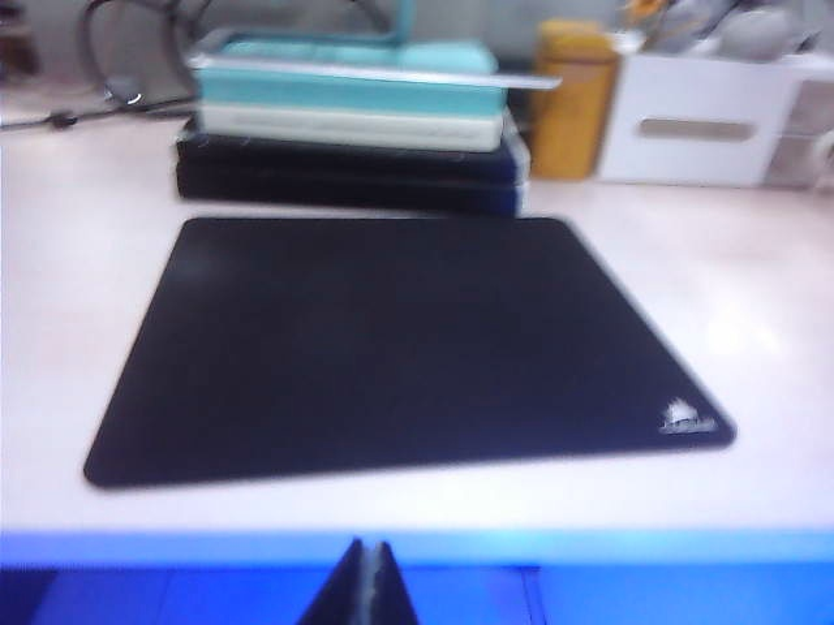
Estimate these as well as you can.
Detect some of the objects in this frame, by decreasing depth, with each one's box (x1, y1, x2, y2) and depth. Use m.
1. black cable: [0, 0, 390, 132]; 0.652 m
2. white drawer box: [598, 55, 834, 186]; 0.574 m
3. orange container: [532, 20, 619, 180]; 0.565 m
4. teal plastic container: [195, 35, 506, 117]; 0.488 m
5. black mouse pad: [85, 219, 734, 487]; 0.338 m

